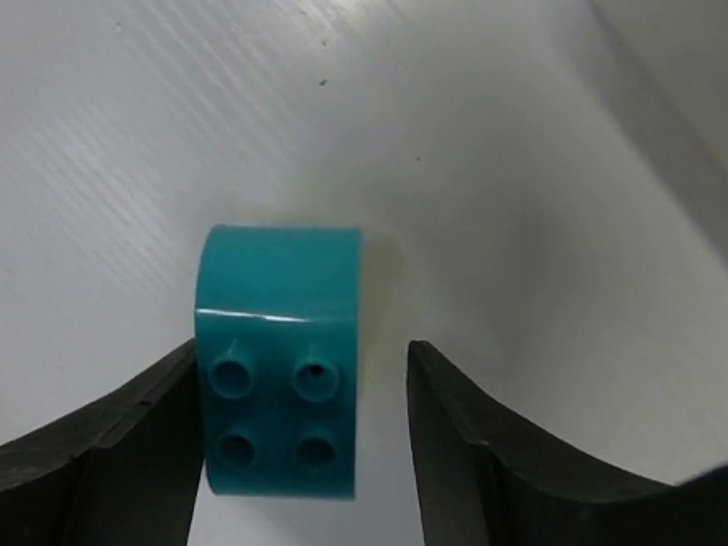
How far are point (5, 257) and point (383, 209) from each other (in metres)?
0.11

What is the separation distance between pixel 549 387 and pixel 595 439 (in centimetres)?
2.3

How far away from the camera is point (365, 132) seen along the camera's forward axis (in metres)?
0.17

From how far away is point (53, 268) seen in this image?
0.585 ft

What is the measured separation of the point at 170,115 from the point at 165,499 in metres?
0.10

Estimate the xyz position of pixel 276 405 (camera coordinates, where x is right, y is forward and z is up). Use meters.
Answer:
(-0.017, 0.126, -0.026)

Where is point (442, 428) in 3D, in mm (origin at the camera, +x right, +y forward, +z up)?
(11, 95, -23)

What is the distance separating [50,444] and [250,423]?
0.05 meters

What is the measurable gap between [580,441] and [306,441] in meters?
0.10

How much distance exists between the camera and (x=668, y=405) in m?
0.19

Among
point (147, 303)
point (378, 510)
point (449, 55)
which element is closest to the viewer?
point (449, 55)

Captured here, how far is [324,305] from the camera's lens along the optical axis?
0.12 m

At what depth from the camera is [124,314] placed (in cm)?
18.3

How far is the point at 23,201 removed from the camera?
0.17 m

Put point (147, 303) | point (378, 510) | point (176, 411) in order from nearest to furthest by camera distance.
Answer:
point (176, 411) < point (147, 303) < point (378, 510)

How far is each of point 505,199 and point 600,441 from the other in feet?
0.26

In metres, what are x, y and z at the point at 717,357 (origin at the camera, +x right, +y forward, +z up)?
(0.098, 0.183, -0.024)

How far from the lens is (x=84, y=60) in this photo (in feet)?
0.53

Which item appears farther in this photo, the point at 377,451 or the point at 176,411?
the point at 377,451

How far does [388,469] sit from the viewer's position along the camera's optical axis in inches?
7.74

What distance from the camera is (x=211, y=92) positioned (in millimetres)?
163

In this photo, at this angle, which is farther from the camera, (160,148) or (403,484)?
(403,484)
